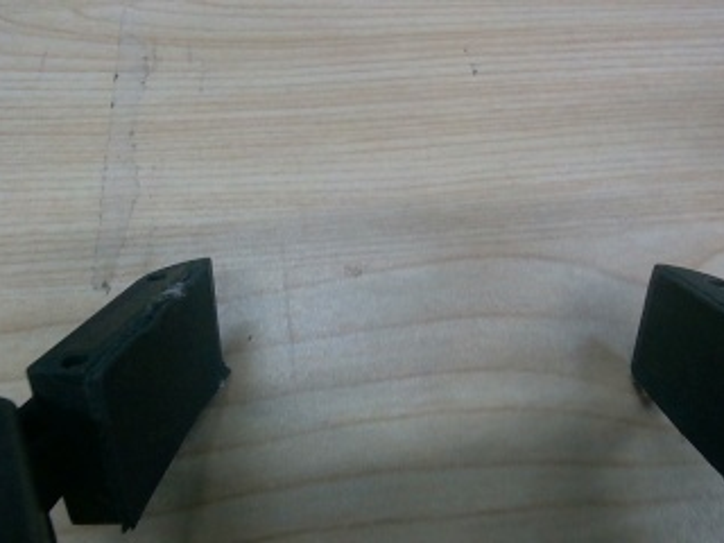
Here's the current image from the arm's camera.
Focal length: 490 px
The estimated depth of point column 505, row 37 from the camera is 5.6 inches.
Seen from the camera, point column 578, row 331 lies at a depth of 4.0 inches.
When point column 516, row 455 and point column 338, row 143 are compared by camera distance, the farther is point column 338, row 143.
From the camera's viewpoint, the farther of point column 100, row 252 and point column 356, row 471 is point column 100, row 252.
